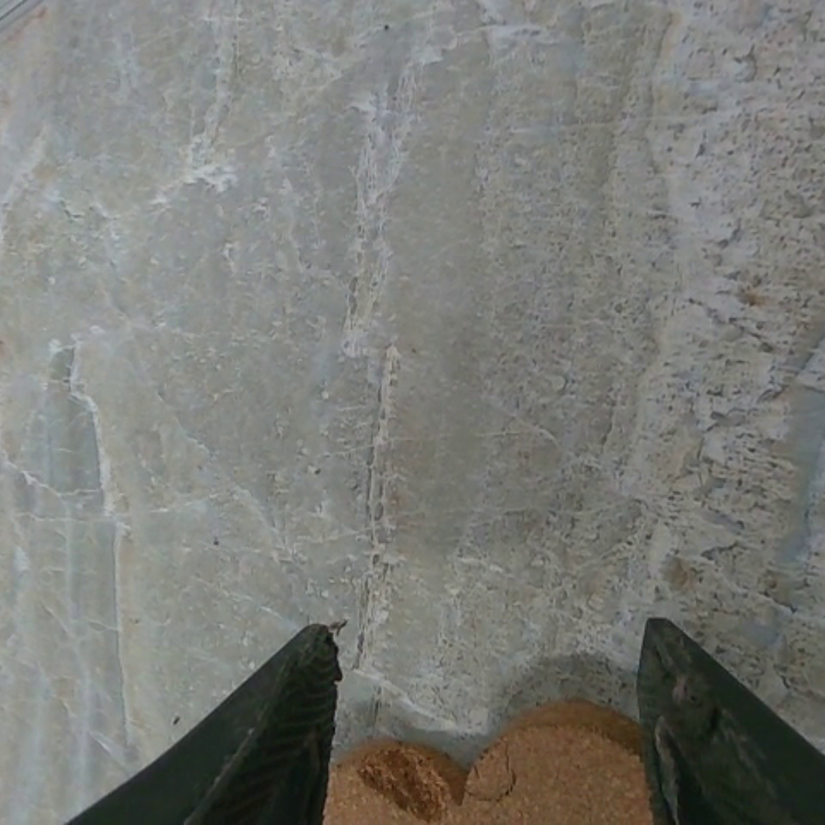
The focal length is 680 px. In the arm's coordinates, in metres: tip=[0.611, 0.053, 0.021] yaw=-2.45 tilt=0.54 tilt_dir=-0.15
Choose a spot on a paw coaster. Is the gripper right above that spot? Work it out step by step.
Paw coaster: pixel (502, 774)
Going straight down, the gripper lands at: (512, 633)
Offset right in the image ~ 0.000 m
Offset up in the image ~ -0.021 m
Image right, in the arm's axes = (cos(yaw), sin(yaw)) = (cos(-2.45), sin(-2.45)) = (-0.770, -0.638)
Image up, in the arm's axes = (-sin(yaw), cos(yaw)) = (0.638, -0.770)
Move = offset right * image right + offset up * image up = 0.000 * (-0.770, -0.638) + (-0.021) * (0.638, -0.770) = (-0.013, 0.016) m
New position = tip + move = (0.611, 0.053) + (-0.013, 0.016) = (0.598, 0.069) m
Length of the move = sqrt((-0.013)**2 + 0.016**2) = 0.021 m
Lined up (within 0.02 m)? 0.021 >= 0.02, so no
